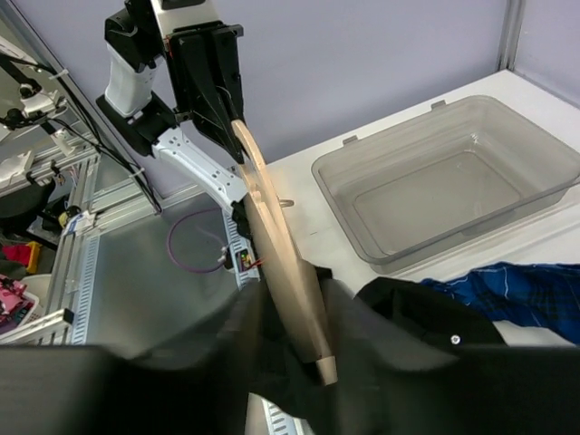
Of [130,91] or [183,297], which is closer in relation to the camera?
[183,297]

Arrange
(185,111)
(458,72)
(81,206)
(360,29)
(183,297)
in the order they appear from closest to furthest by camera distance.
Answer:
(183,297) < (185,111) < (360,29) < (458,72) < (81,206)

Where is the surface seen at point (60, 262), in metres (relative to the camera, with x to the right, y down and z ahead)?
(-0.605, 0.106, 0.911)

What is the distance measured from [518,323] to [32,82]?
0.967m

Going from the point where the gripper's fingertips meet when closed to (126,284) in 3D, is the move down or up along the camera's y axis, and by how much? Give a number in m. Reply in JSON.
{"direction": "down", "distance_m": 0.124}

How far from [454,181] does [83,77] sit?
794mm

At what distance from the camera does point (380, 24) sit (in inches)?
31.95

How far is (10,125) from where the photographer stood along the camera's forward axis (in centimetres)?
71.7

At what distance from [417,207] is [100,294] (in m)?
0.728

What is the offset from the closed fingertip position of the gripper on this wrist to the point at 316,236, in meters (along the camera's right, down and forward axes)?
(0.050, 0.013, 0.596)

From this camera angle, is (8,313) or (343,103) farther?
(8,313)

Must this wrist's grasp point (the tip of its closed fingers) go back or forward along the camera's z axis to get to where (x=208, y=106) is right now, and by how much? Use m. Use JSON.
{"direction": "forward", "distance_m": 0.204}

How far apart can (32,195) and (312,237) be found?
1.512m

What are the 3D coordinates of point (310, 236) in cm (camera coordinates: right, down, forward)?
(3.5, 3.3, 75.0)

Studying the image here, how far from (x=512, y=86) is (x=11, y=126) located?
1155mm

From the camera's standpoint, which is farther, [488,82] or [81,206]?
[81,206]

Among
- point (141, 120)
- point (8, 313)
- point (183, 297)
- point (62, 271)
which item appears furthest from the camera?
point (8, 313)

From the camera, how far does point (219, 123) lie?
355 mm

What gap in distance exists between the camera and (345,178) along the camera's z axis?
0.806 metres

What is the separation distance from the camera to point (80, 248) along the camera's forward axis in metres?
0.927

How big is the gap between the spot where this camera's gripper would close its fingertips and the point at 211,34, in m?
0.272

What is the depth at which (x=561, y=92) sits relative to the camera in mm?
837

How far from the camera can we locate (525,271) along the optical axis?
446 millimetres

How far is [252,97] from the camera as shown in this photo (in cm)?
85.2

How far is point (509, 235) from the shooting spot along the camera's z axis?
629 mm

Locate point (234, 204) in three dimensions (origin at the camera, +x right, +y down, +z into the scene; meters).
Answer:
(-0.108, -0.031, 0.645)

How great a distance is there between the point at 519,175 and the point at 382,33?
443mm
